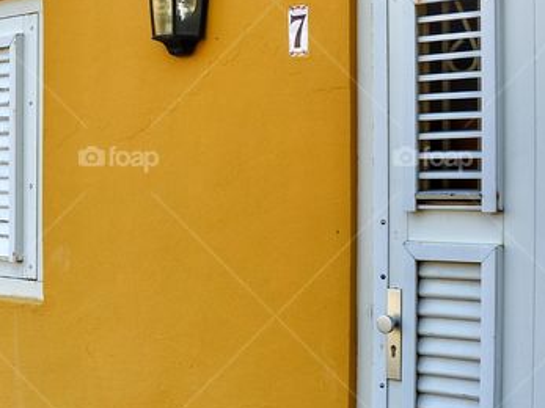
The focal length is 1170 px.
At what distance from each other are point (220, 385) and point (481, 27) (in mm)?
1629

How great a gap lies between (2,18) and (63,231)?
113cm

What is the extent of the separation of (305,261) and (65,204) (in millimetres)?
1335

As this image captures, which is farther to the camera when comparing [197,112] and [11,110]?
[11,110]

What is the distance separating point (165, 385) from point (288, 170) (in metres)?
1.04

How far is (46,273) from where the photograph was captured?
518 cm

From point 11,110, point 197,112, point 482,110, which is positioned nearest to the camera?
point 482,110

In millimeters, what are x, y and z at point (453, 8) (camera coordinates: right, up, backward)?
(579, 638, -3959)

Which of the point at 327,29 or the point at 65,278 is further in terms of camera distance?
the point at 65,278

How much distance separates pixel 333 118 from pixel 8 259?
199 cm

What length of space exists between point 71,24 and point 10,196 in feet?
3.01

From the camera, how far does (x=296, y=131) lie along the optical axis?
168 inches

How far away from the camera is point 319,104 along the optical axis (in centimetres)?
420

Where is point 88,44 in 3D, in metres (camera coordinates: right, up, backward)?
(-0.78, 0.68, -4.96)

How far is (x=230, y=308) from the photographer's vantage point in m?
4.46

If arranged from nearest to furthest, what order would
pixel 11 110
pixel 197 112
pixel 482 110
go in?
pixel 482 110 → pixel 197 112 → pixel 11 110

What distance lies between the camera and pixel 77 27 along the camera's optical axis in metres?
5.00

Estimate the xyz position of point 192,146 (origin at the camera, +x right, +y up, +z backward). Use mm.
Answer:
(-312, 223, -4576)

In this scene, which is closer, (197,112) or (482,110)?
(482,110)

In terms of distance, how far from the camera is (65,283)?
5.09 m

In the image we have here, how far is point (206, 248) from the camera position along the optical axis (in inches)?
178

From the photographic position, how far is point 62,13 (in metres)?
5.07

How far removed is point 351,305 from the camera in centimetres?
413
